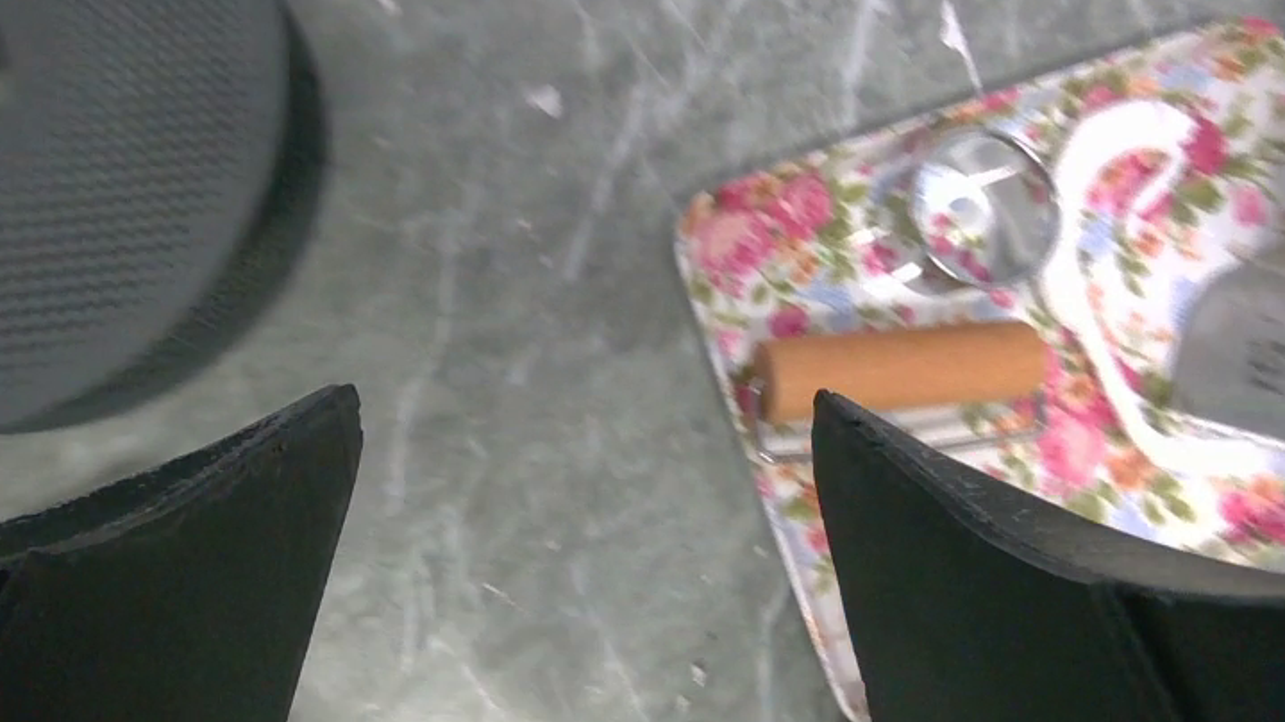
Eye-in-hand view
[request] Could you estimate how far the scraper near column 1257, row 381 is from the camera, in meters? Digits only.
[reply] 0.328
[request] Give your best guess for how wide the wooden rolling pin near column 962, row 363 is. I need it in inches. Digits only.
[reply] 1.1
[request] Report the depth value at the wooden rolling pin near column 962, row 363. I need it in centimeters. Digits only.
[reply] 27.8
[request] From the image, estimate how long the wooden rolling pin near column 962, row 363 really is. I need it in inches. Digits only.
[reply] 4.2
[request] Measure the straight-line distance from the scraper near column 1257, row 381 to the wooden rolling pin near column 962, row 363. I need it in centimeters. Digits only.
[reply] 15.9
